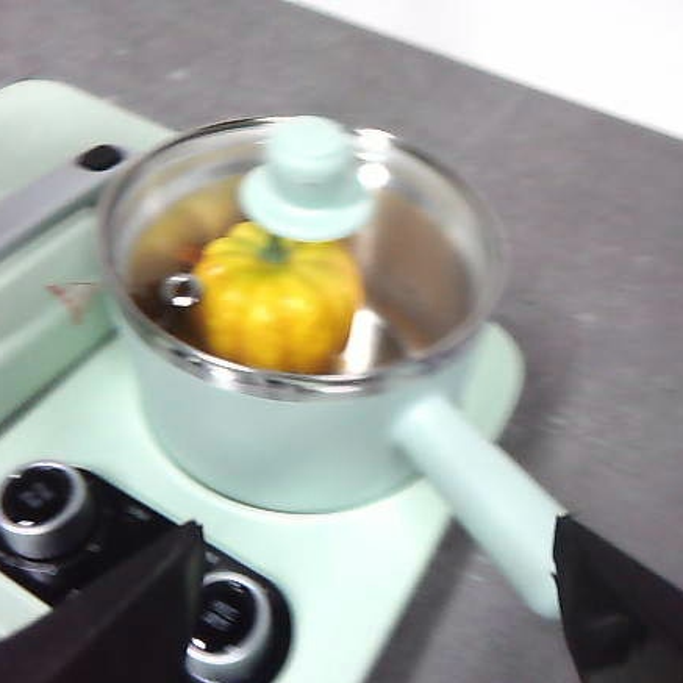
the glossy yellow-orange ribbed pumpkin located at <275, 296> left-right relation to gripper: left
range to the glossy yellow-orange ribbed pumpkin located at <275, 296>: 0.313 meters
